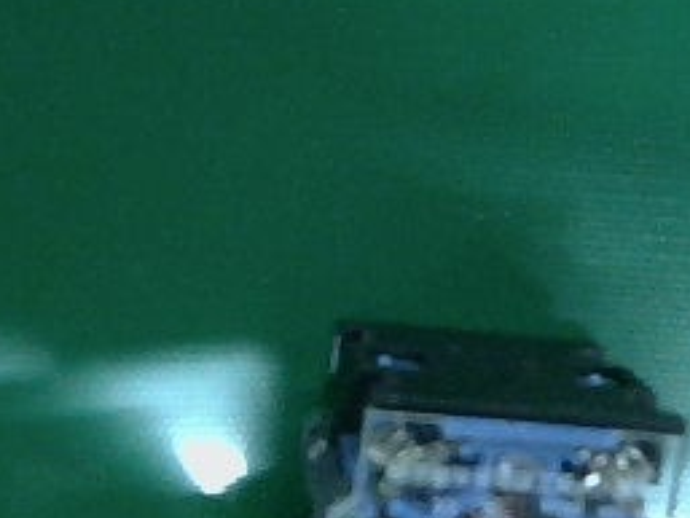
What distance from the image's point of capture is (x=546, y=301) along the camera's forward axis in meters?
0.144

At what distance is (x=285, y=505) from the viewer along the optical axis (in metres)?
0.145

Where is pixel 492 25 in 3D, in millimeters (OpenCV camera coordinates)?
(16, -25, 134)

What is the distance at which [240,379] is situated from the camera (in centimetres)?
14.0

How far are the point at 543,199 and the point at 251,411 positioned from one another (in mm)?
41

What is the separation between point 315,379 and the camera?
0.142 metres

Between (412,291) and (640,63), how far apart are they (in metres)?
0.036

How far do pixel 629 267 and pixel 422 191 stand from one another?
0.027 meters

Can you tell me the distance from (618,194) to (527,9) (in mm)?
24

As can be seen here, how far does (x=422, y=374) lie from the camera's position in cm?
13.1

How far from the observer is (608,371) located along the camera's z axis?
0.140 meters

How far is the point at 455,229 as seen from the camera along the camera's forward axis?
14.0 centimetres

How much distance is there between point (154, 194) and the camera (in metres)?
0.133

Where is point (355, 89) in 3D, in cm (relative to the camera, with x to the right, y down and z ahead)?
(0.1, -1.8, 13.4)

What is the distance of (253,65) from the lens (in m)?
0.131

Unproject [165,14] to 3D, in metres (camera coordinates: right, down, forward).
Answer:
(-0.019, -0.025, 0.128)

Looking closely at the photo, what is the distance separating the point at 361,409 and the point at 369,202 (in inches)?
0.92

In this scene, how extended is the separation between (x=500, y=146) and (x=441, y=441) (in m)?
0.034
